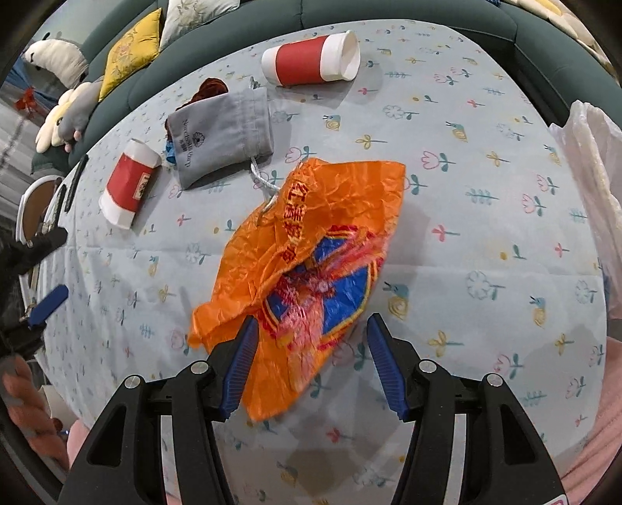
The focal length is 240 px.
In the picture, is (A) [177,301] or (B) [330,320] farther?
(A) [177,301]

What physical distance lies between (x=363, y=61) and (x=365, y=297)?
9.18 inches

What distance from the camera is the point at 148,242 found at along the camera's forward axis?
19.1cm

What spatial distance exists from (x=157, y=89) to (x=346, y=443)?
1.009 meters

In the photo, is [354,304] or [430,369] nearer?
[430,369]

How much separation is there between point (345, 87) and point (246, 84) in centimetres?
12.2

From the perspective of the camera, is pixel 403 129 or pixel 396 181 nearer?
pixel 396 181

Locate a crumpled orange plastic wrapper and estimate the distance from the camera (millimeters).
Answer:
[311, 249], 130 millimeters

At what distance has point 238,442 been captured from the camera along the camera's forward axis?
12.5 cm

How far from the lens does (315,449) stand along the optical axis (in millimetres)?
114

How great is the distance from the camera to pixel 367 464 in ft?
0.340

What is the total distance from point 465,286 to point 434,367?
6.5 cm

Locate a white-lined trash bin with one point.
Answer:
[595, 162]

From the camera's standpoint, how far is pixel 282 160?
0.168m

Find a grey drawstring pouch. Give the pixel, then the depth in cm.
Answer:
[221, 135], 16.5 cm

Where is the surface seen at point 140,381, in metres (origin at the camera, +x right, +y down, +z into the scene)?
(-0.061, 0.043, 0.061)

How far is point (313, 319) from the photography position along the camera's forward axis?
123mm

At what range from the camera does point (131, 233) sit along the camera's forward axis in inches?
8.01

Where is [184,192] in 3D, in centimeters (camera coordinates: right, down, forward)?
(-11.7, -6.3, 19.1)

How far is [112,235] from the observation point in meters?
0.216
